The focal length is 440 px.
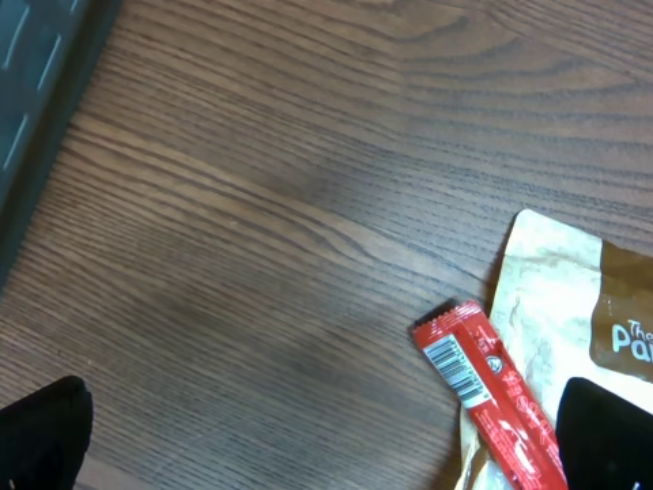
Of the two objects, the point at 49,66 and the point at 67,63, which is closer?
the point at 49,66

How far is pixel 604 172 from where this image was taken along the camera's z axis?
0.225 meters

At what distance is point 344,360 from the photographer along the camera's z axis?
220mm

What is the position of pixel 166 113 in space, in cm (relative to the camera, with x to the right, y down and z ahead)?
(-8.4, -6.8, 22.9)

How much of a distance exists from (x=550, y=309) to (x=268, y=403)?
0.141 m

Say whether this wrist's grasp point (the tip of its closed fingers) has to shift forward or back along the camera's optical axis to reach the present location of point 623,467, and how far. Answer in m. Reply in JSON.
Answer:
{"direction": "back", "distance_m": 0.023}

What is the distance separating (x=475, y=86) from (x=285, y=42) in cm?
10.1

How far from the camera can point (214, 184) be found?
226 mm

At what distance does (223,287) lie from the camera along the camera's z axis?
22.3cm

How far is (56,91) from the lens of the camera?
0.678 feet

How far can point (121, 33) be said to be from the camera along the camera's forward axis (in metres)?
0.232

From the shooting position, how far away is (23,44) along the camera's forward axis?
162mm

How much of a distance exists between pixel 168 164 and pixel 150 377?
109 millimetres

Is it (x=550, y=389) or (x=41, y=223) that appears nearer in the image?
(x=550, y=389)

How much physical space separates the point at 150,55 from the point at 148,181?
2.67 inches

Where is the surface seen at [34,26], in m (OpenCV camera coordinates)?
(-0.111, -0.083, 0.164)

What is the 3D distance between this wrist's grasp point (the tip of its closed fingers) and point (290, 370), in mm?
129

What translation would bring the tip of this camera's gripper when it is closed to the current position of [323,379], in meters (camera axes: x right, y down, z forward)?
(0.001, 0.033, 0.125)

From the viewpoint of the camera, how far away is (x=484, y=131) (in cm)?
22.7

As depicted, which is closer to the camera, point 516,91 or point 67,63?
point 67,63

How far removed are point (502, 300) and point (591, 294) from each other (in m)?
0.039

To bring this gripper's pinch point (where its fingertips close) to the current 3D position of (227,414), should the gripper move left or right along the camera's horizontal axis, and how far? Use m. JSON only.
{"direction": "left", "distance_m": 0.047}

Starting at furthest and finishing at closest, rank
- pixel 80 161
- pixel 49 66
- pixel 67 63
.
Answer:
pixel 80 161 → pixel 67 63 → pixel 49 66

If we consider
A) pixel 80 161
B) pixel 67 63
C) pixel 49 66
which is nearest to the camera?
pixel 49 66

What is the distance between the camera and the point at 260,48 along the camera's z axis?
0.757 ft

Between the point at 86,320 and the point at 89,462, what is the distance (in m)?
0.071

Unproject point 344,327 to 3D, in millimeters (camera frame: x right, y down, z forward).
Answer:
(9, 41, 221)
